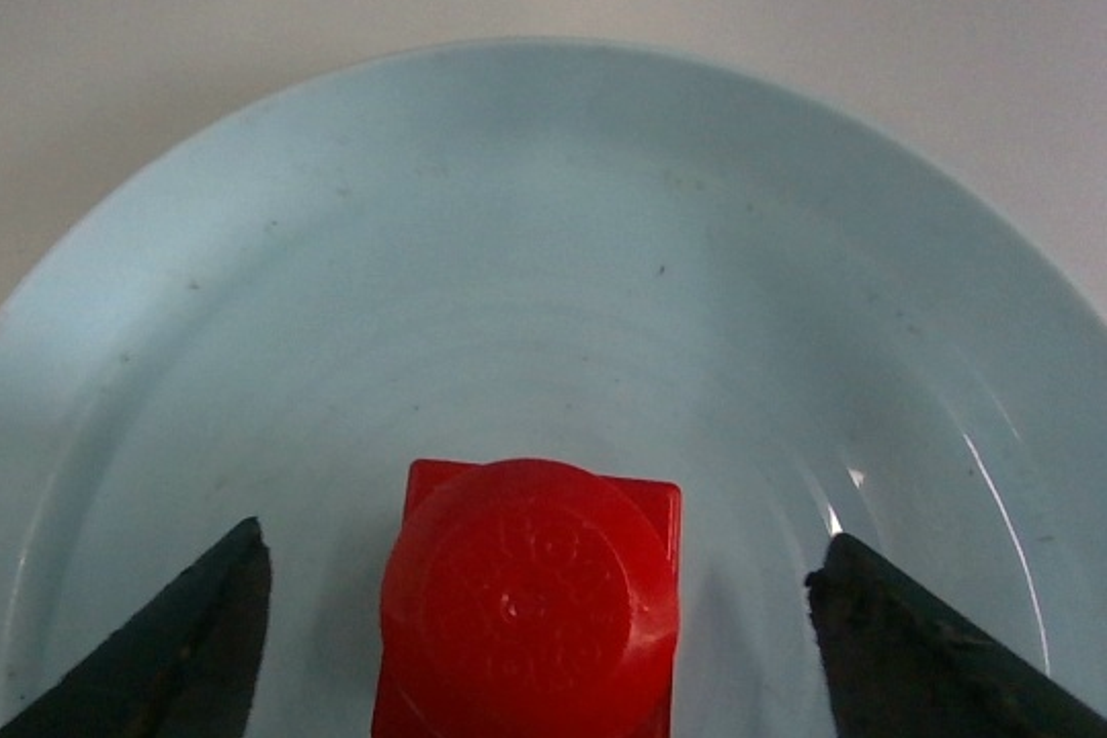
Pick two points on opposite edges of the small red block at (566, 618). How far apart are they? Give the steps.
Actual span ≈ 2.8 cm
Edges: (383, 605), (677, 627)
Span in the image = √((677 − 383)² + (627 − 605)²) = 295 px
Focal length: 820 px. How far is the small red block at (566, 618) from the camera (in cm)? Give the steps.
Distance = focal length × actual span / span in the image = 820 × 2.8 / 295 = 7.8 cm
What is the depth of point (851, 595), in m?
0.088
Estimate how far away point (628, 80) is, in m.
0.137
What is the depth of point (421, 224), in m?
0.144
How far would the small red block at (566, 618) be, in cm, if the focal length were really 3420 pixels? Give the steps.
Distance = focal length × actual span / span in the image = 3420 × 2.8 / 295 = 32.5 cm
